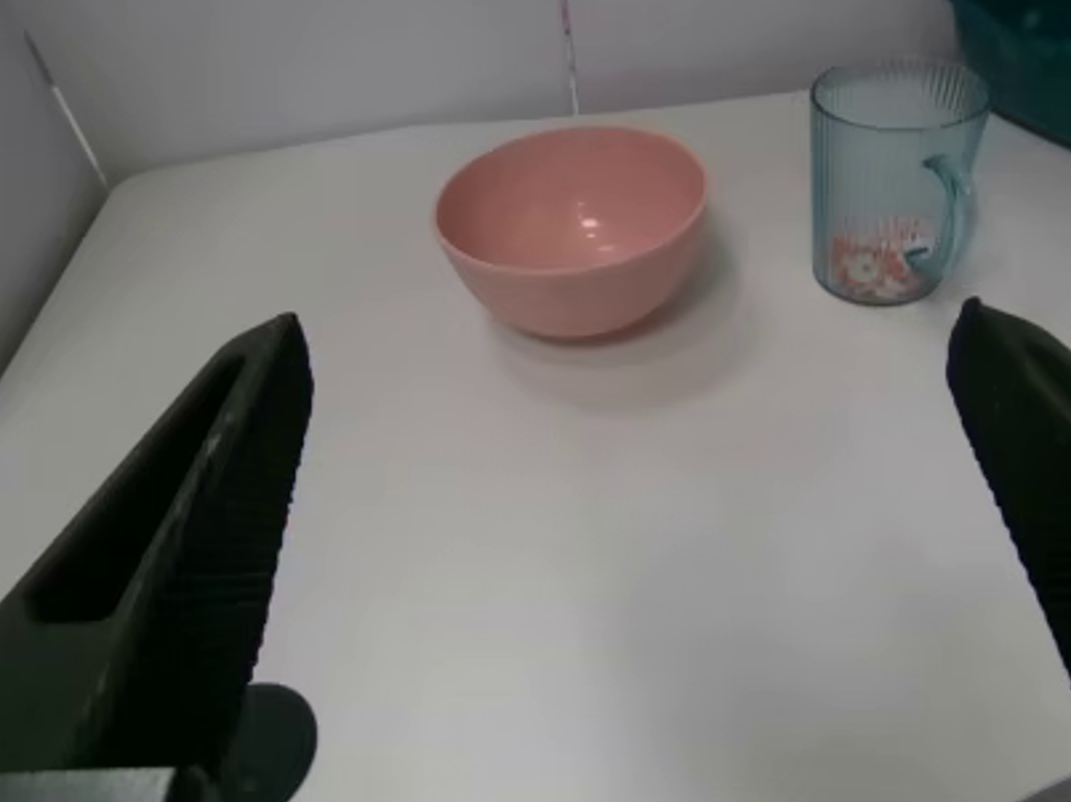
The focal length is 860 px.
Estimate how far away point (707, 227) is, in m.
0.549
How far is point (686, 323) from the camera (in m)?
0.480
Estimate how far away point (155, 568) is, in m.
0.077
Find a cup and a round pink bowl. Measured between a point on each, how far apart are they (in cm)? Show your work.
Cup: pixel (893, 217), depth ≈ 43.0 cm
Round pink bowl: pixel (568, 214), depth ≈ 52.4 cm
Offset in the image plane ≈ 16.3 cm
Depth offset = 52.4 - 43.0 = 9.4 cm
Total distance = √(offset in the image plane² + depth offset²) = √(16.3² + 9.4²) = 18.8 cm
